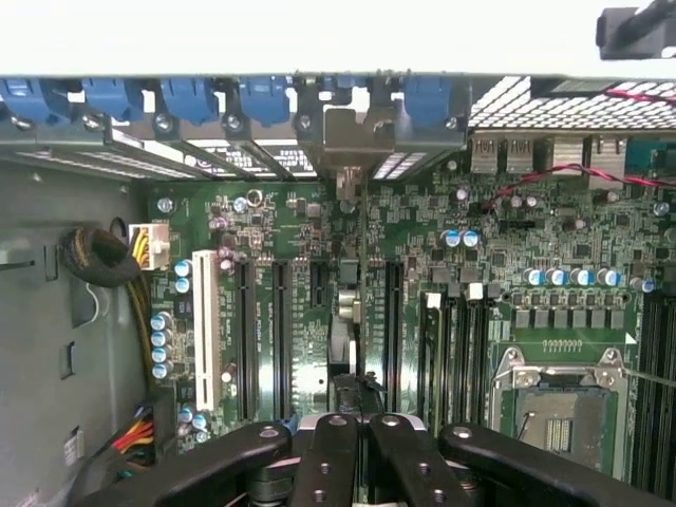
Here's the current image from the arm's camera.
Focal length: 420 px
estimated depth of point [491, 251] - 0.23 m
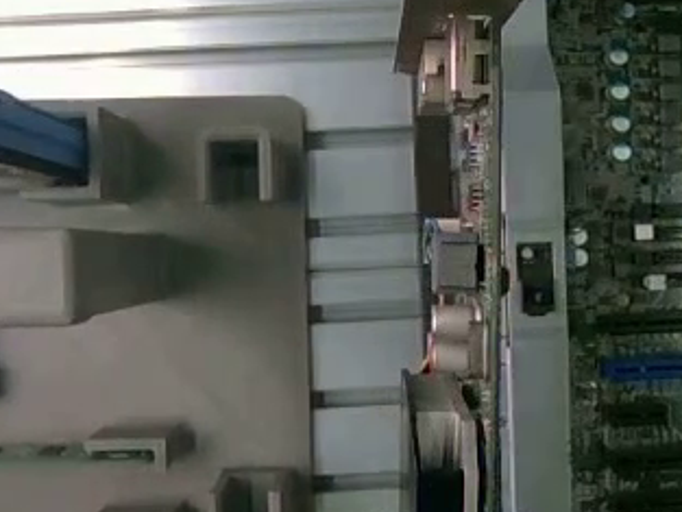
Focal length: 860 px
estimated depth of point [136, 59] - 0.40 m
